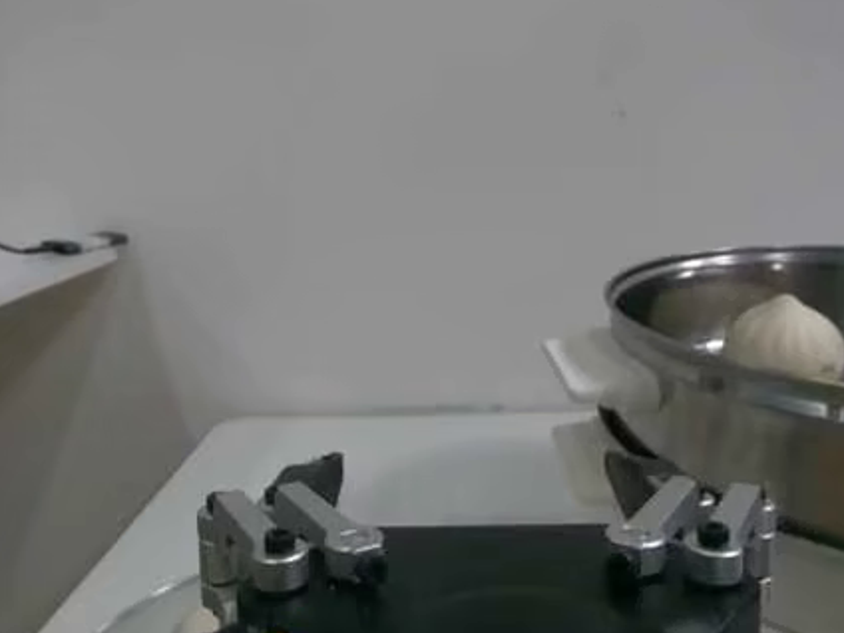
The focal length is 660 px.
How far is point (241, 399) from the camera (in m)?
0.764
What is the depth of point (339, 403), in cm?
75.8
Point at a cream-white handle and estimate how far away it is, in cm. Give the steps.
Pixel: (606, 379)
Edges: (554, 369), (647, 369)
Size in the image = 647 - 554 = 93 px
Actual size ≈ 4.9 cm
Depth = focal length · actual size / size in the image = 660 · 4.9 / 93 = 34.8 cm
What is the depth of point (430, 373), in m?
0.742
